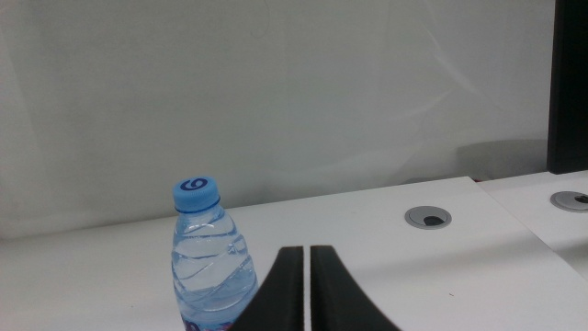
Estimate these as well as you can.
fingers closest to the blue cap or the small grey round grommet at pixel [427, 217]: the blue cap
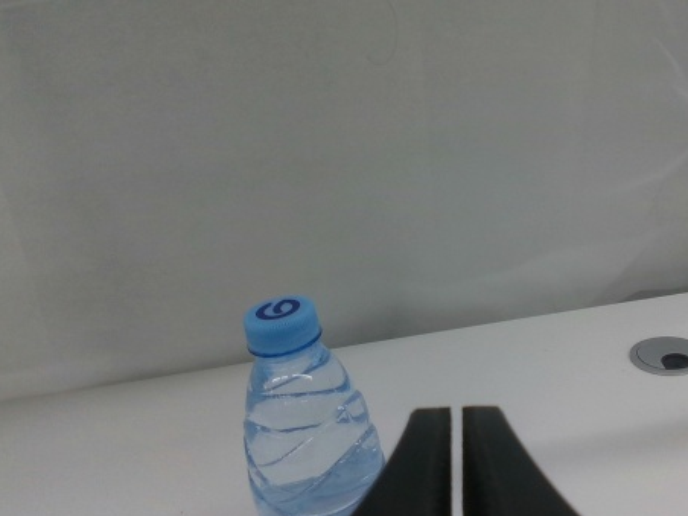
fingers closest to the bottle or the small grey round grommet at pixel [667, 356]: the bottle
